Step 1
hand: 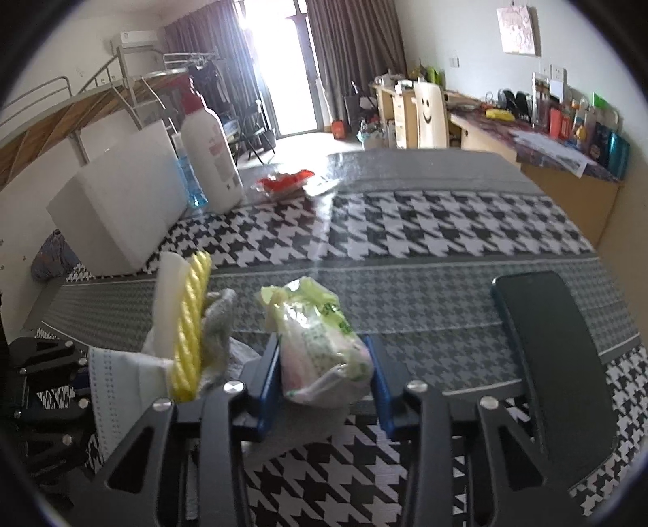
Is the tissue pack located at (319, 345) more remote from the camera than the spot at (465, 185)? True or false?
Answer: false
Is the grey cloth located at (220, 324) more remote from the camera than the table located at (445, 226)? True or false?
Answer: false
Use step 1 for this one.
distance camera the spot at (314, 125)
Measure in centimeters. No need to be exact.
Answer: roughly 327 cm
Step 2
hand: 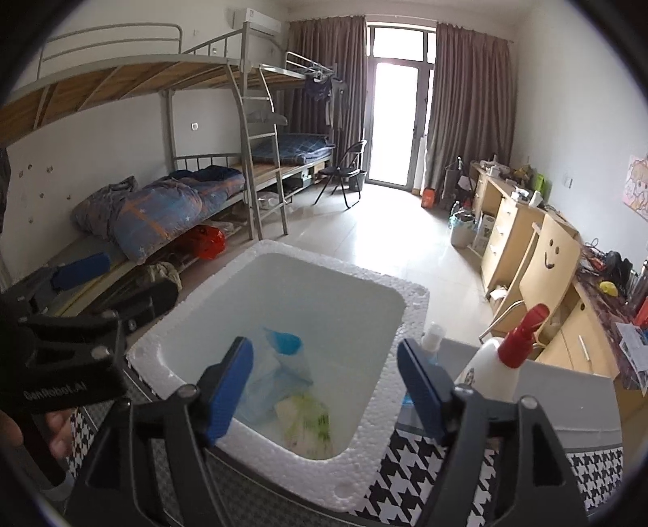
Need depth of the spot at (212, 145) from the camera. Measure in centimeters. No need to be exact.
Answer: roughly 237 cm
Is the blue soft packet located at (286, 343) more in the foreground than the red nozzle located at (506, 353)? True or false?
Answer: false
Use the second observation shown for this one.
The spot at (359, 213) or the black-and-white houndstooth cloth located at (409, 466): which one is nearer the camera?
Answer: the black-and-white houndstooth cloth located at (409, 466)
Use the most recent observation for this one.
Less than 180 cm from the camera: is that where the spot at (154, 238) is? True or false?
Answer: true
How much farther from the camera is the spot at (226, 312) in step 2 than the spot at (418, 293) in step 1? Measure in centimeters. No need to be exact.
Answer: 3 cm
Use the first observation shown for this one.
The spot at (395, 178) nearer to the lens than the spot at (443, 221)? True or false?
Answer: false
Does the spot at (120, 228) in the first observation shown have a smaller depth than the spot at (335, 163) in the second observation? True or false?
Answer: true
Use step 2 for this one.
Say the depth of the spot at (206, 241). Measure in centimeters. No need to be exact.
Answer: roughly 161 cm
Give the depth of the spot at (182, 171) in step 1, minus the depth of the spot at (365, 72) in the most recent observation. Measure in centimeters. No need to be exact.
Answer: -218 cm
